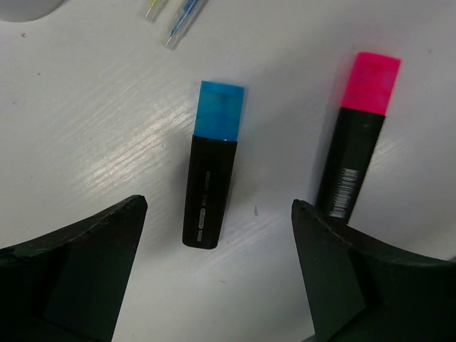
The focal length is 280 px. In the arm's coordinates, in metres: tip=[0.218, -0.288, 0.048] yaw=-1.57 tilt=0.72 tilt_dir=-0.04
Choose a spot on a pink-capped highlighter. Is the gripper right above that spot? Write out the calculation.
Pink-capped highlighter: pixel (360, 135)
Spot straight below the gripper: (217, 194)
Gap right in the picture ≈ 0.084 m
Gap up in the picture ≈ 0.037 m
Picture right, in the arm's axes = (cos(yaw), sin(yaw)) = (cos(-1.57), sin(-1.57)) = (0.001, -1.000)
Picture up, in the arm's axes = (-sin(yaw), cos(yaw)) = (1.000, 0.001)
Move = gap right × picture right + gap up × picture up = 0.084 × (0.001, -1.000) + 0.037 × (1.000, 0.001) = (0.037, -0.084) m
Target = tip + move = (0.218, -0.288) + (0.037, -0.084) = (0.255, -0.372) m
Distance to move = √(0.037² + (-0.084)²) = 0.092 m
Lined up (within 0.02 m)? 0.092 ≥ 0.02, so no
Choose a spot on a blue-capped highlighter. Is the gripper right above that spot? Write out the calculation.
Blue-capped highlighter: pixel (212, 167)
Spot straight below the gripper: (217, 194)
Gap right in the picture ≈ -0.003 m
Gap up in the picture ≈ 0.017 m
Picture right, in the arm's axes = (cos(yaw), sin(yaw)) = (cos(-1.57), sin(-1.57)) = (0.001, -1.000)
Picture up, in the arm's axes = (-sin(yaw), cos(yaw)) = (1.000, 0.001)
Move = gap right × picture right + gap up × picture up = -0.003 × (0.001, -1.000) + 0.017 × (1.000, 0.001) = (0.017, 0.003) m
Target = tip + move = (0.218, -0.288) + (0.017, 0.003) = (0.235, -0.285) m
Distance to move = √(0.017² + 0.003²) = 0.017 m
Lined up (within 0.02 m)? 0.017 < 0.02, so yes
